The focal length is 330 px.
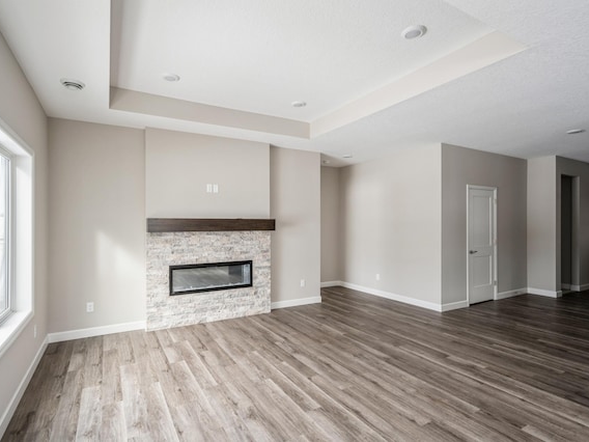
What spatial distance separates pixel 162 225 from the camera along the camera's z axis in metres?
4.26

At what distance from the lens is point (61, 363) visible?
128 inches

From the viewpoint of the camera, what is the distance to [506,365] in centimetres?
335

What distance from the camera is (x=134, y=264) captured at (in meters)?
4.36

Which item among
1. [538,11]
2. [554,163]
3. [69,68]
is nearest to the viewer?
[538,11]

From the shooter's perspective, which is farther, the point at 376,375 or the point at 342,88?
the point at 342,88

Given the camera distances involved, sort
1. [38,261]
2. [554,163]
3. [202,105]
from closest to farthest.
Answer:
[38,261] < [202,105] < [554,163]

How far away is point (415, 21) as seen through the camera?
2.51 m

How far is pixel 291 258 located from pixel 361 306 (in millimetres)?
1411

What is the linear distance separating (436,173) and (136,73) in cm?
447

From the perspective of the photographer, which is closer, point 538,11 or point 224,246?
point 538,11

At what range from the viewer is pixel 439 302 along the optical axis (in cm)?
535

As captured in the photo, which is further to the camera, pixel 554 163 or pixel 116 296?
pixel 554 163

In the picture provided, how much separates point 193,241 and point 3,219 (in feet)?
7.01

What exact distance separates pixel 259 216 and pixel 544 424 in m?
3.94

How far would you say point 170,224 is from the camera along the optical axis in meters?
4.30

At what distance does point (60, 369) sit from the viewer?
3.13 m

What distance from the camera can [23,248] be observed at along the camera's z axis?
3.03 meters

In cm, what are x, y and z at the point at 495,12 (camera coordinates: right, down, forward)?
(123, -128, 208)

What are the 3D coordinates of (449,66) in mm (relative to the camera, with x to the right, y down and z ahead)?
(1391, -1387, 3040)

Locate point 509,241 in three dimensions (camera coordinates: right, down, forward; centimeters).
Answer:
(409, 38, 647)

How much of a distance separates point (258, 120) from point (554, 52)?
10.5 feet

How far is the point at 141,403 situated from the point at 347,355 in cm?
203
